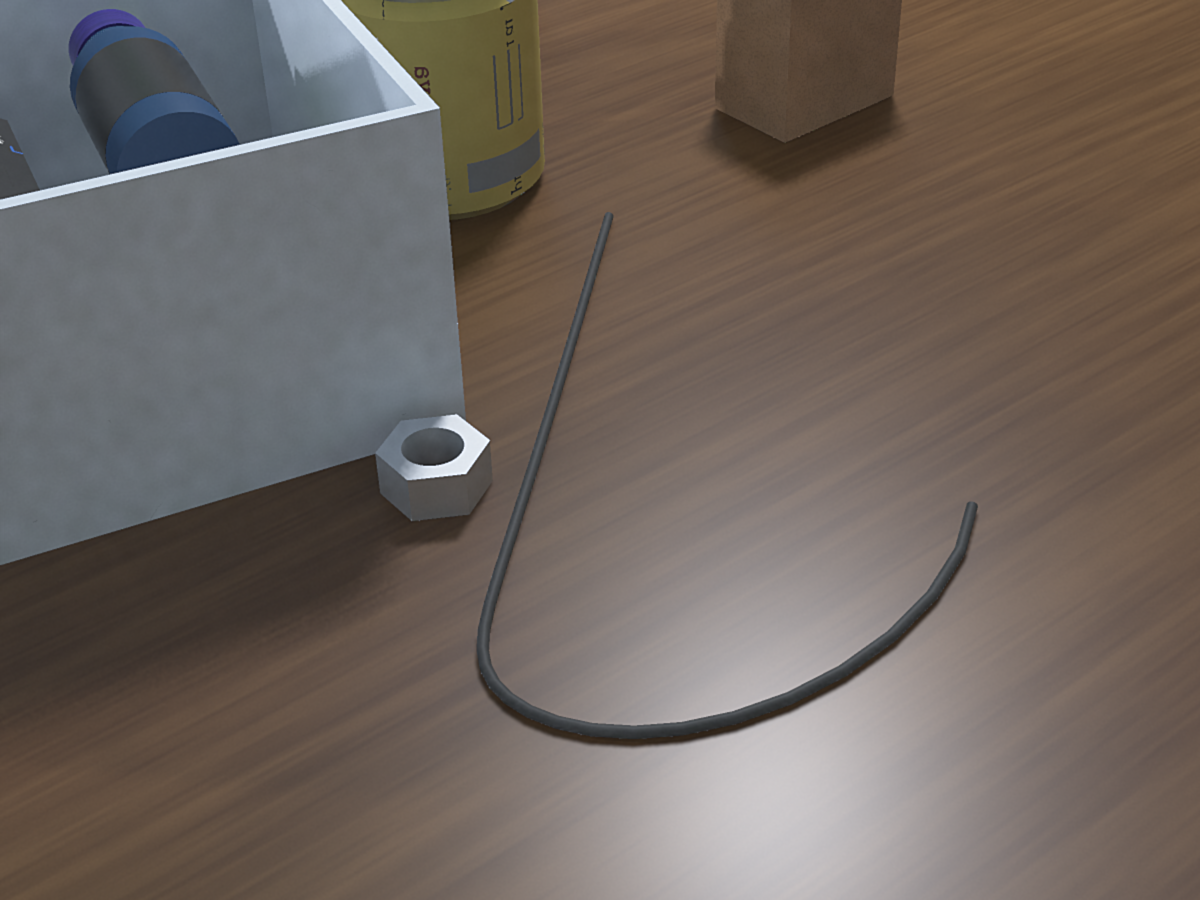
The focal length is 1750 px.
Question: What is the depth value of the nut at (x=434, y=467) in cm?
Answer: 55.4 centimeters

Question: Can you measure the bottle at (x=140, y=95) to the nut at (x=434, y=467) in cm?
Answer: 15.7 centimeters

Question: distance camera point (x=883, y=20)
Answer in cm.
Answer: 76.2 centimeters

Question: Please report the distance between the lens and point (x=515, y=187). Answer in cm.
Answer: 71.1 centimeters

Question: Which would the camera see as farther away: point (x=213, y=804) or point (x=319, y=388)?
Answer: point (x=319, y=388)

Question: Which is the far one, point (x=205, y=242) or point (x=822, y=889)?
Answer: point (x=205, y=242)

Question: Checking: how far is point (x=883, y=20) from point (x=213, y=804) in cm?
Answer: 46.7 centimeters

